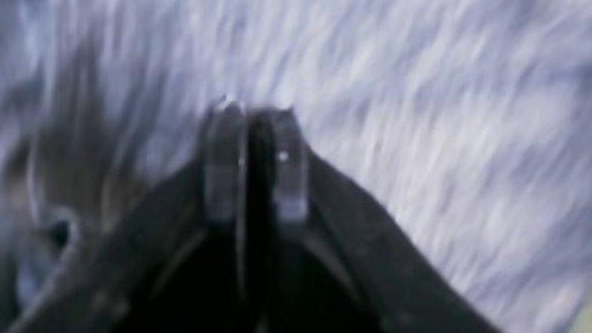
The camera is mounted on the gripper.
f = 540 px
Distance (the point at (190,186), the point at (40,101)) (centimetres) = 5.2
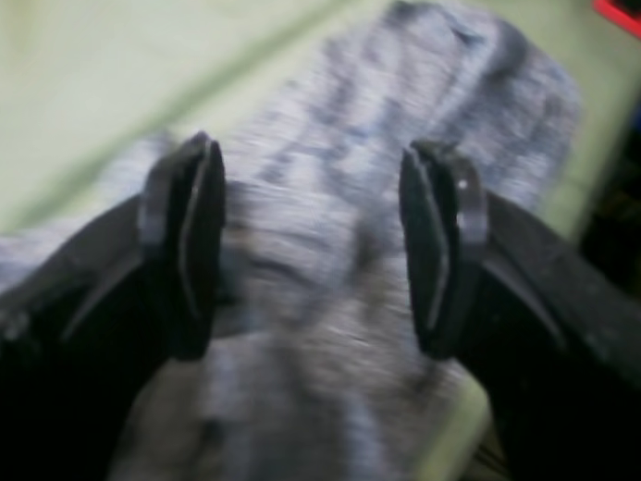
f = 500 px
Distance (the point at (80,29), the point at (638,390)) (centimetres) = 27.8
